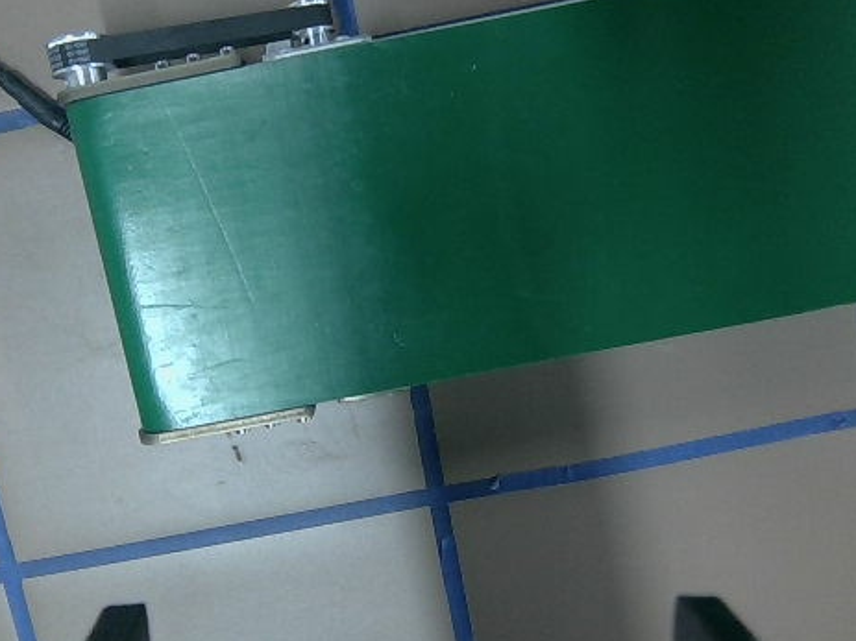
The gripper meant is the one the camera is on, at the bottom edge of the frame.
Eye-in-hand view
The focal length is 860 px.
Could you estimate how far the black connector seen at <30, 96> is from the fingertips of the gripper? Reply in plain English. -> The distance separating the black connector seen at <30, 96> from the fingertips is 0.355 m.
